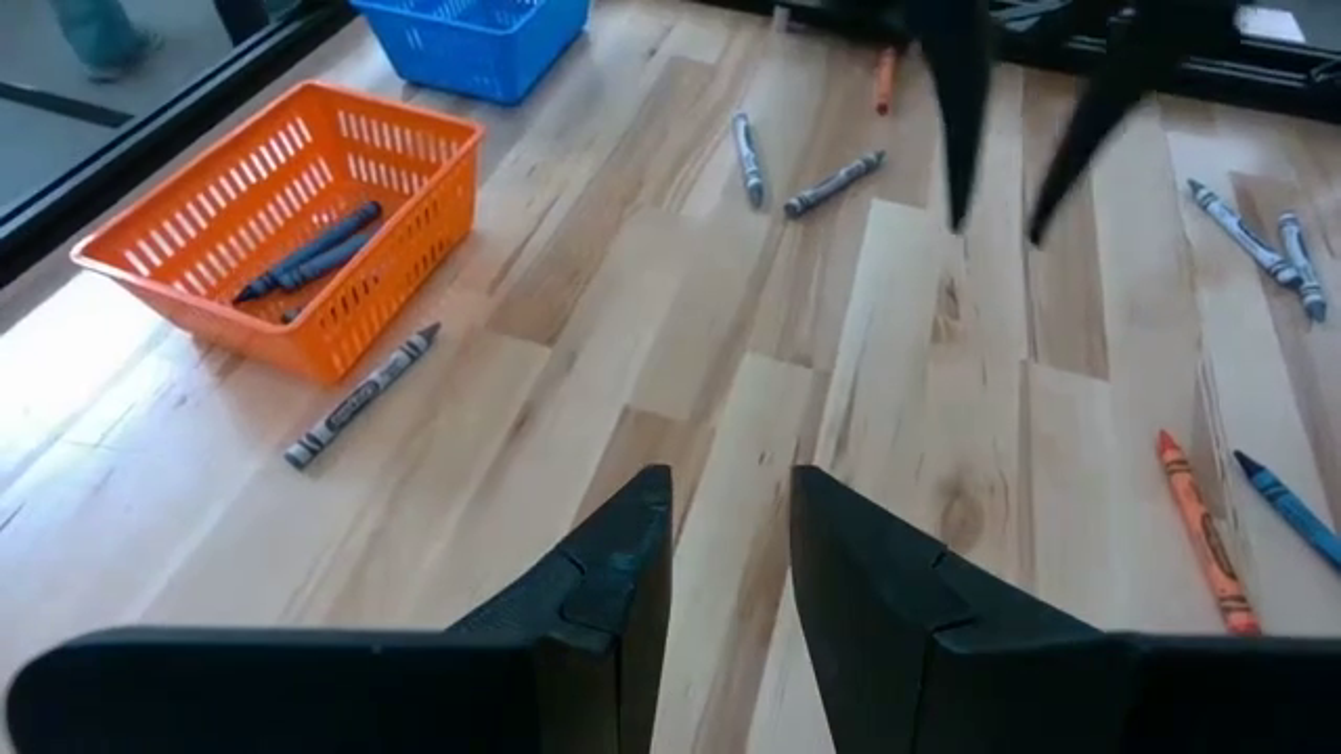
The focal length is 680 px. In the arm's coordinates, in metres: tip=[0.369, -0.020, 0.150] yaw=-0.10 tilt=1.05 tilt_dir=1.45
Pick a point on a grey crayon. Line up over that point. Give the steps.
Grey crayon: at (323, 432)
Spot straight below the gripper: (687, 735)
Gap right in the picture ≈ -0.156 m
Gap up in the picture ≈ 0.113 m
Picture right, in the arm's axes = (cos(yaw), sin(yaw)) = (cos(-0.10), sin(-0.10)) = (0.995, -0.100)
Picture up, in the arm's axes = (-sin(yaw), cos(yaw)) = (0.100, 0.995)
Move = gap right × picture right + gap up × picture up = -0.156 × (0.995, -0.100) + 0.113 × (0.100, 0.995) = (-0.144, 0.128) m
Goal = tip + move = (0.369, -0.020) + (-0.144, 0.128) = (0.225, 0.108) m
Length of the move = √((-0.144)² + 0.128²) = 0.193 m
Lined up before moving (within 0.02 m)? 0.193 ≥ 0.02, so no
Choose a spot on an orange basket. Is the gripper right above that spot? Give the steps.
Orange basket: at (338, 147)
Spot straight below the gripper: (687, 735)
Gap right in the picture ≈ -0.196 m
Gap up in the picture ≈ 0.288 m
Picture right, in the arm's axes = (cos(yaw), sin(yaw)) = (cos(-0.10), sin(-0.10)) = (0.995, -0.100)
Picture up, in the arm's axes = (-sin(yaw), cos(yaw)) = (0.100, 0.995)
Move = gap right × picture right + gap up × picture up = -0.196 × (0.995, -0.100) + 0.288 × (0.100, 0.995) = (-0.166, 0.306) m
Goal = tip + move = (0.369, -0.020) + (-0.166, 0.306) = (0.203, 0.286) m
Length of the move = √((-0.166)² + 0.306²) = 0.348 m
Lined up (within 0.02 m)? 0.348 ≥ 0.02, so no
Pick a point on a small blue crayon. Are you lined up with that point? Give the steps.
Small blue crayon: at (1268, 484)
Spot straight below the gripper: (687, 735)
Gap right in the picture ≈ 0.255 m
Gap up in the picture ≈ 0.099 m
Picture right, in the arm's axes = (cos(yaw), sin(yaw)) = (cos(-0.10), sin(-0.10)) = (0.995, -0.100)
Picture up, in the arm's axes = (-sin(yaw), cos(yaw)) = (0.100, 0.995)
Move = gap right × picture right + gap up × picture up = 0.255 × (0.995, -0.100) + 0.099 × (0.100, 0.995) = (0.264, 0.073) m
Goal = tip + move = (0.369, -0.020) + (0.264, 0.073) = (0.633, 0.053) m
Length of the move = √(0.264² + 0.073²) = 0.274 m
Lined up (within 0.02 m)? 0.274 ≥ 0.02, so no
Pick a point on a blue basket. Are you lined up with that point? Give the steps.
Blue basket: at (476, 49)
Spot straight below the gripper: (687, 735)
Gap right in the picture ≈ -0.131 m
Gap up in the picture ≈ 0.371 m
Picture right, in the arm's axes = (cos(yaw), sin(yaw)) = (cos(-0.10), sin(-0.10)) = (0.995, -0.100)
Picture up, in the arm's axes = (-sin(yaw), cos(yaw)) = (0.100, 0.995)
Move = gap right × picture right + gap up × picture up = -0.131 × (0.995, -0.100) + 0.371 × (0.100, 0.995) = (-0.093, 0.382) m
Goal = tip + move = (0.369, -0.020) + (-0.093, 0.382) = (0.276, 0.362) m
Length of the move = √((-0.093)² + 0.382²) = 0.393 m
Lined up (within 0.02 m)? 0.393 ≥ 0.02, so no
